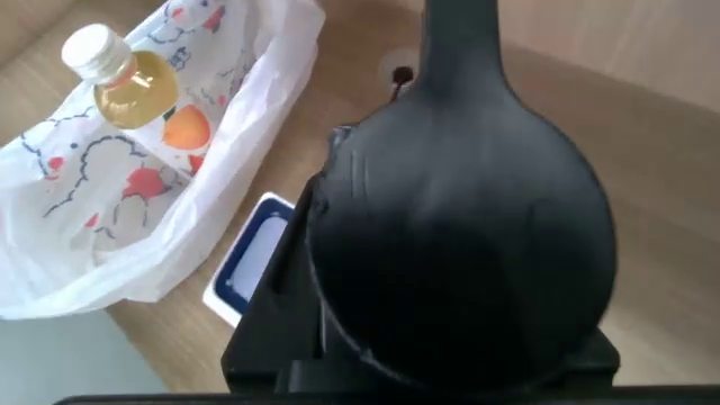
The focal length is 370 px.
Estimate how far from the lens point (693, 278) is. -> 0.262 m.
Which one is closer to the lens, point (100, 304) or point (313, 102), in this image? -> Point (100, 304).
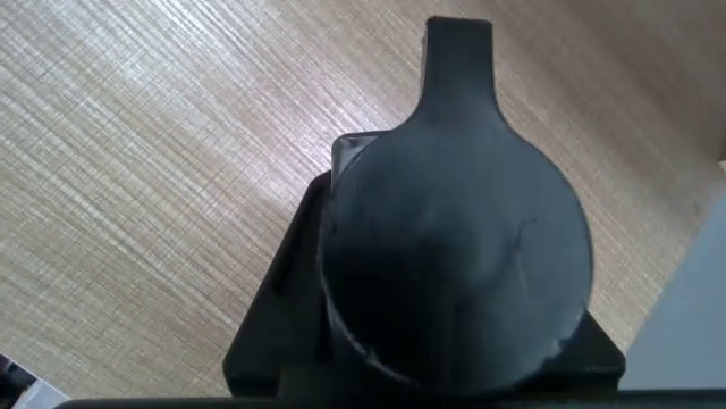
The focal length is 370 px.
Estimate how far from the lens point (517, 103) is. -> 0.194 m.
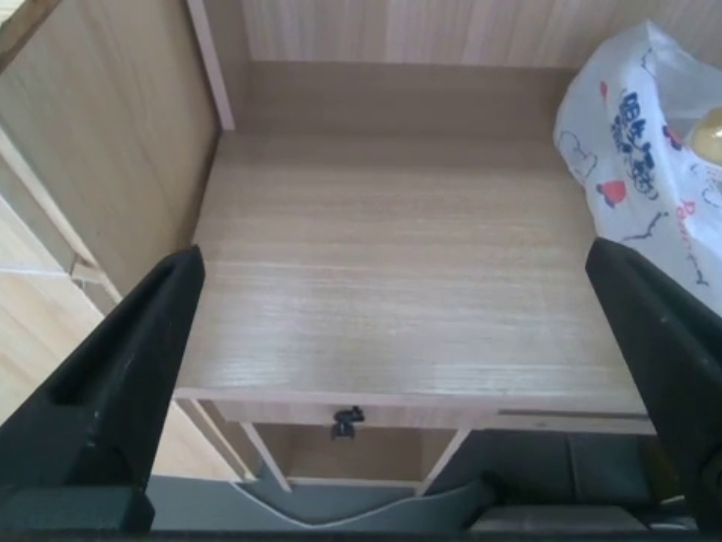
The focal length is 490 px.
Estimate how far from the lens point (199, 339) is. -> 0.429 m.
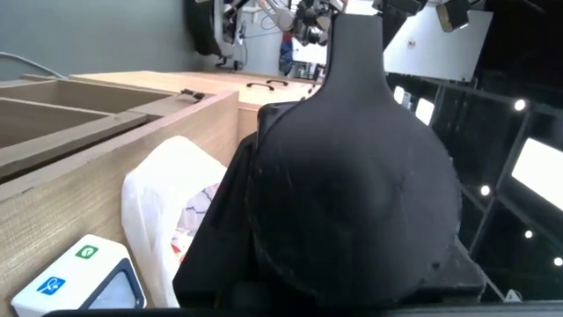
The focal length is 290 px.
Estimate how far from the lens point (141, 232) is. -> 0.369 m.
